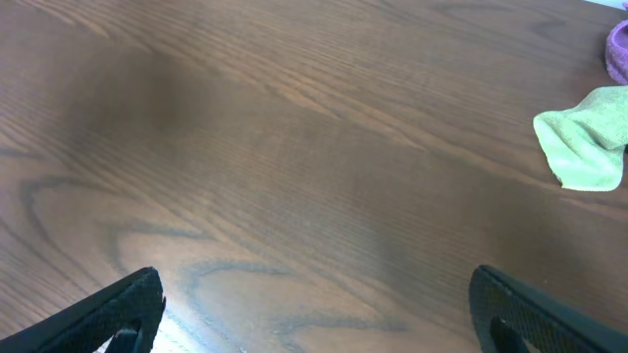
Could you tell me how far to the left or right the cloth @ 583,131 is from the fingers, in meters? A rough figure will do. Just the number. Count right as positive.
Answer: 0.28
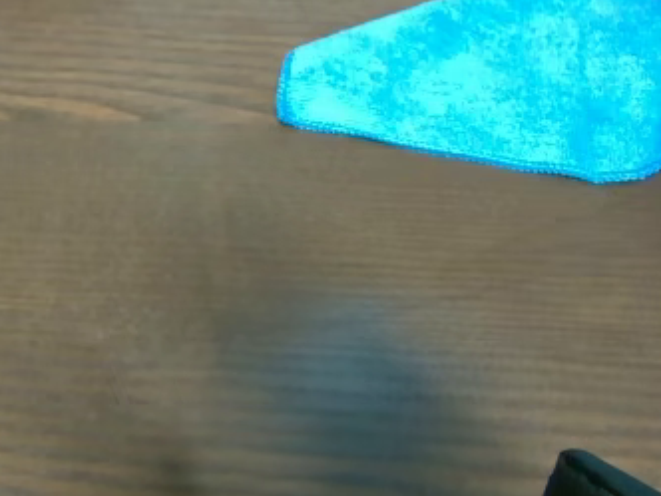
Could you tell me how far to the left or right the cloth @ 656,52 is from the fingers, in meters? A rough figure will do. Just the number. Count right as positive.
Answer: 0.20
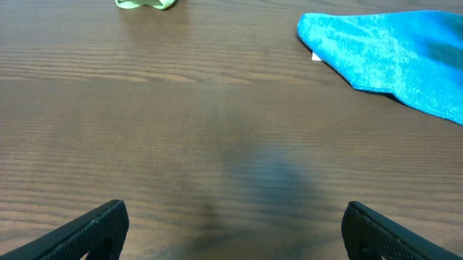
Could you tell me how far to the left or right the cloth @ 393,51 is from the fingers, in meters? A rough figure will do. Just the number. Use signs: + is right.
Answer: 0.23
